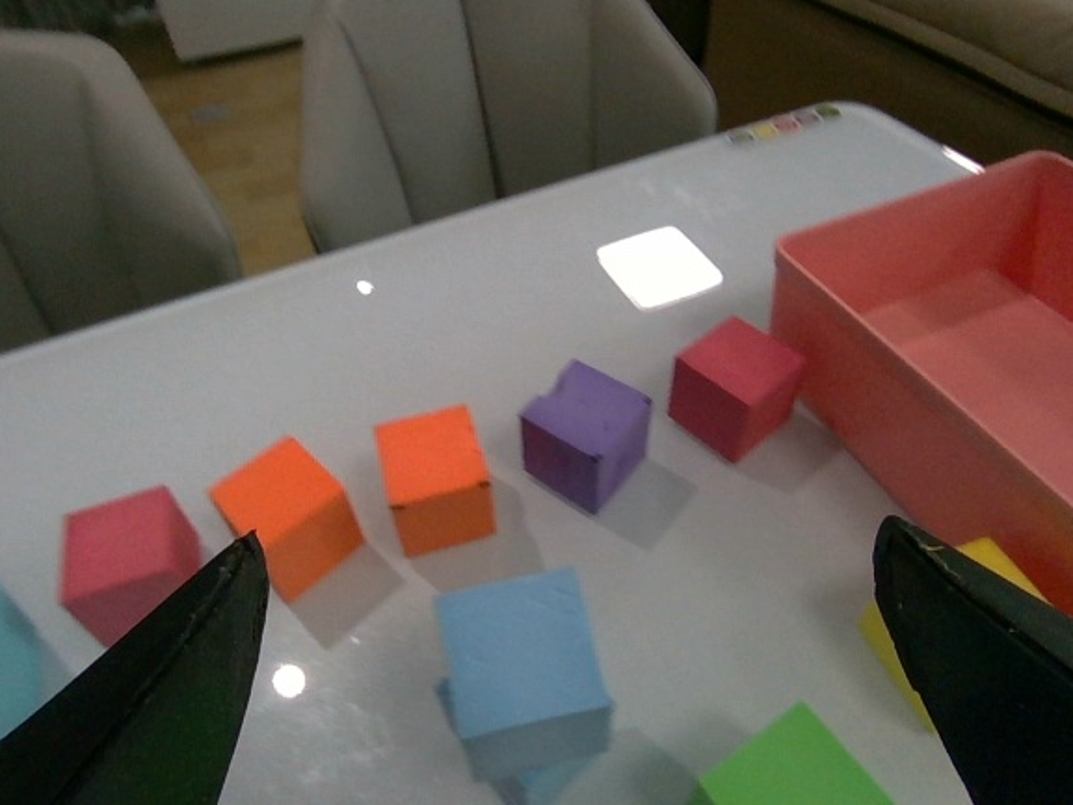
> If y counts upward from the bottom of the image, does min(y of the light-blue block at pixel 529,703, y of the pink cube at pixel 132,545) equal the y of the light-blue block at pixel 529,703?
yes
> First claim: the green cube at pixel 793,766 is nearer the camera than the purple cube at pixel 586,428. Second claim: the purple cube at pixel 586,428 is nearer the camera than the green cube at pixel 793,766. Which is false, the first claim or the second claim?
the second claim
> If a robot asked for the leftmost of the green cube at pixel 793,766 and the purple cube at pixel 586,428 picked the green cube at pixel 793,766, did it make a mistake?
yes
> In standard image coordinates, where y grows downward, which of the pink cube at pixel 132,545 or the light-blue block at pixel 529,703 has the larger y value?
the light-blue block
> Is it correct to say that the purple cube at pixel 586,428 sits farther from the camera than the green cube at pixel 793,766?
yes
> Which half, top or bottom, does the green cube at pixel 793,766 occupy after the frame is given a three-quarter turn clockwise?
top
